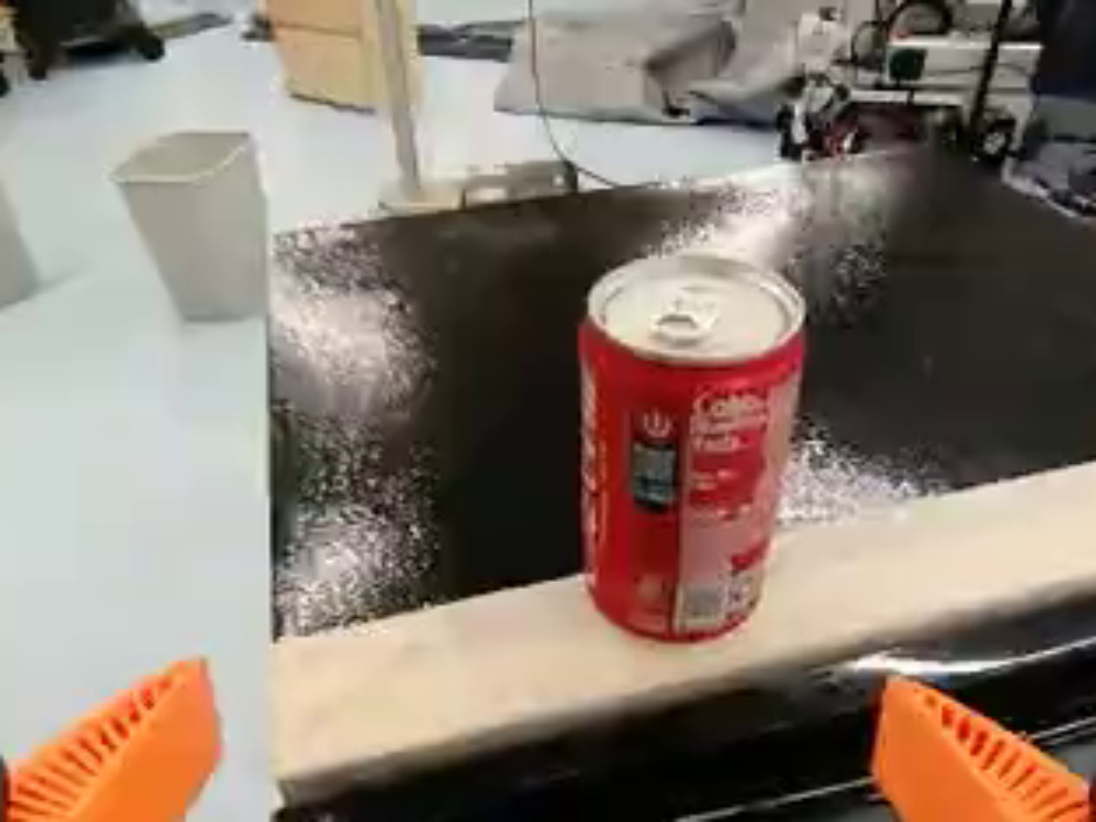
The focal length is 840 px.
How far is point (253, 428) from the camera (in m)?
1.723
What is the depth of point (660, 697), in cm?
25.2
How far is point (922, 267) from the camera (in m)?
0.453
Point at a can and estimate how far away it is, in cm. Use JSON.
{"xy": [695, 456], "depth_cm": 21.0}
